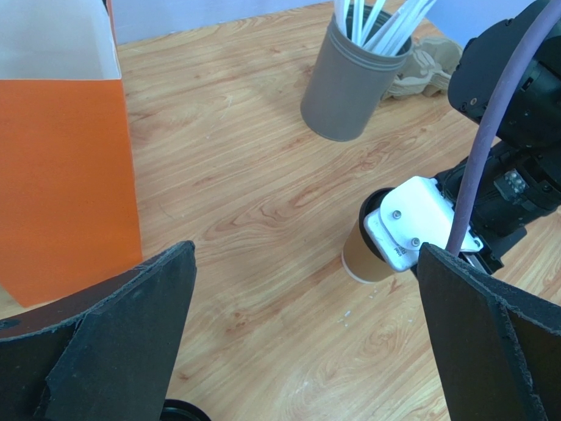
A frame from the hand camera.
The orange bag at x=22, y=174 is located 0.186 m from the end effector's fingertips.
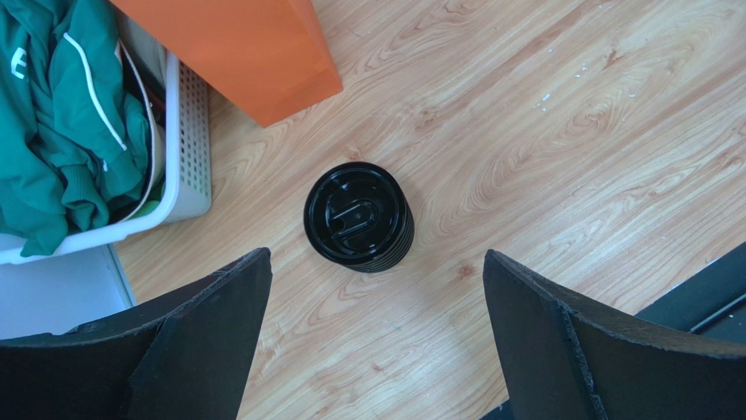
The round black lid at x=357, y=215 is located 0.192 m from the end effector's fingertips.
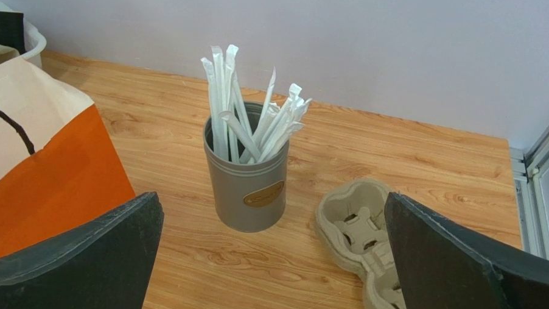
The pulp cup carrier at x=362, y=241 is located 0.390 m from the end effector's fingertips.
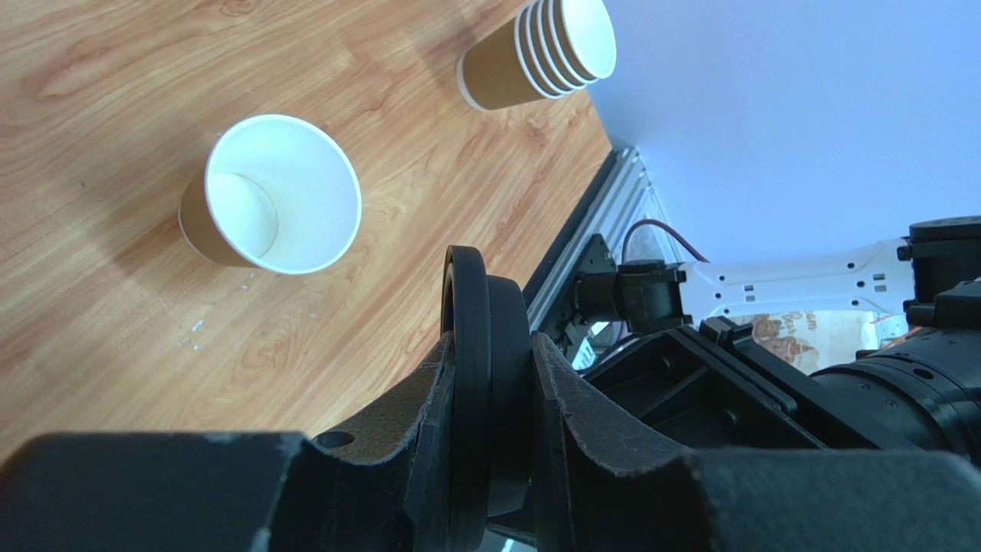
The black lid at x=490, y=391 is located 0.032 m from the end effector's fingertips.
